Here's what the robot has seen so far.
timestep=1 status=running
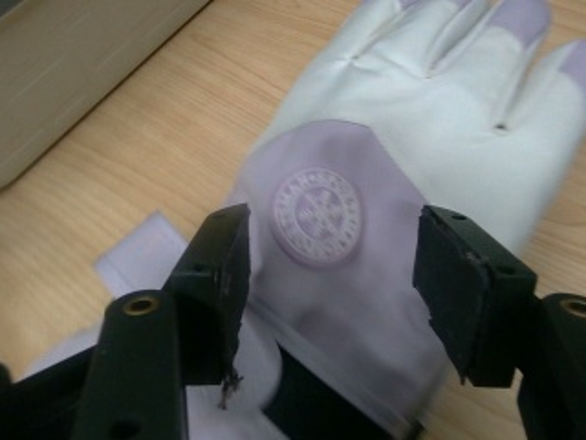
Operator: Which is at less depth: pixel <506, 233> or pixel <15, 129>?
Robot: Pixel <506, 233>
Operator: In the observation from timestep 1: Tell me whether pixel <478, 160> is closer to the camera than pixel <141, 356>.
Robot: No
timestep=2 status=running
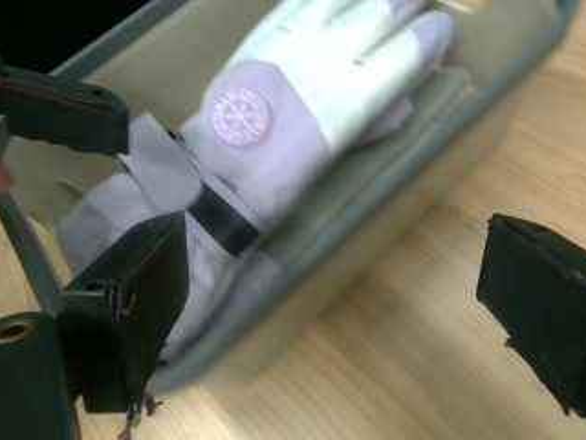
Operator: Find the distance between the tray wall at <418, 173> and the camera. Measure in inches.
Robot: Around 6.0in
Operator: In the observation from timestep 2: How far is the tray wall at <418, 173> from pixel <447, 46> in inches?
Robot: Around 3.7in
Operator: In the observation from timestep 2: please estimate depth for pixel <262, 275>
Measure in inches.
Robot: Around 7.2in
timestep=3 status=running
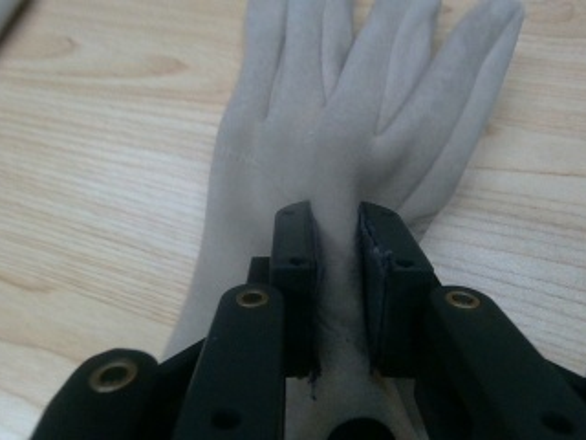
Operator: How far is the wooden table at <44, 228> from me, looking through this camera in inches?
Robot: Around 5.1in
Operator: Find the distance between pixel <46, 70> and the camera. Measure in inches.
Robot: Around 6.3in
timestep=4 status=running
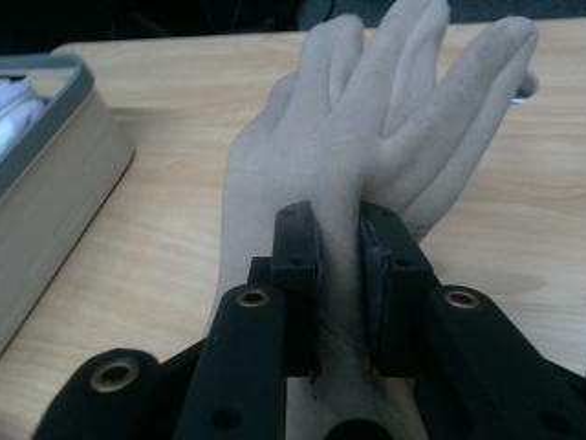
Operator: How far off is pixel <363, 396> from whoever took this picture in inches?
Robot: Around 3.4in
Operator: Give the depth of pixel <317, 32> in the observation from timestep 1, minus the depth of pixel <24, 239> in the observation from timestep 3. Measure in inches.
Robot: 5.0in
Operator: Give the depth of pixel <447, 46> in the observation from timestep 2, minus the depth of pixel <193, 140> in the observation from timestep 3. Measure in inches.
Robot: 2.5in
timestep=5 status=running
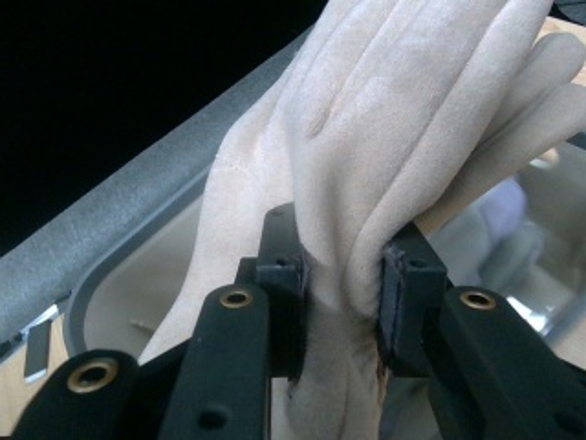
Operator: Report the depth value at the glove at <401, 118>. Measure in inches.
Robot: Around 3.4in
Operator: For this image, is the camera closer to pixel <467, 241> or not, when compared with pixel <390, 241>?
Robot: No
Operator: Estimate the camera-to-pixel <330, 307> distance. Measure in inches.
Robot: Around 3.4in
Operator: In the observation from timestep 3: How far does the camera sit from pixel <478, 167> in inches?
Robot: Around 4.9in
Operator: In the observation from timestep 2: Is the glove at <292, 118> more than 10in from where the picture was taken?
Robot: No
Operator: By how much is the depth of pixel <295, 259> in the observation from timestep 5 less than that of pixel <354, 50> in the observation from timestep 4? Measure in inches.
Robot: 2.6in
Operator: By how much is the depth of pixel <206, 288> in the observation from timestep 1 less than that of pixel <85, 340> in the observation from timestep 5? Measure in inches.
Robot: 6.3in
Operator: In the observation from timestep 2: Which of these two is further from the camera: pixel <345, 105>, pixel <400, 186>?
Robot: Pixel <345, 105>
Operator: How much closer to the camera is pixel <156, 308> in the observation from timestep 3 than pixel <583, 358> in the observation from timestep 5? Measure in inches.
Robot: 3.8in
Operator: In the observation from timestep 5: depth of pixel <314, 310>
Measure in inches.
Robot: Around 3.4in
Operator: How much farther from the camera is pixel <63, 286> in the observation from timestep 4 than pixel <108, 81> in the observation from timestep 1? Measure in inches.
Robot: 1.7in
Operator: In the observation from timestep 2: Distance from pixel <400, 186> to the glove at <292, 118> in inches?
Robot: Around 2.8in
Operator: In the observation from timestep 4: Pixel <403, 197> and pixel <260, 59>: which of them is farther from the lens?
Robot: Pixel <260, 59>
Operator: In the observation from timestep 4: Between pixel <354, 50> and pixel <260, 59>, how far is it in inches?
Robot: Around 10.9in
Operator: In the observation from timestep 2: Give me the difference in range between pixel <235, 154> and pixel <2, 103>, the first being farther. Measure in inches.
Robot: Around 2.6in
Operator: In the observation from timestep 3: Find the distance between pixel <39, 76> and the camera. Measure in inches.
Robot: Around 6.2in
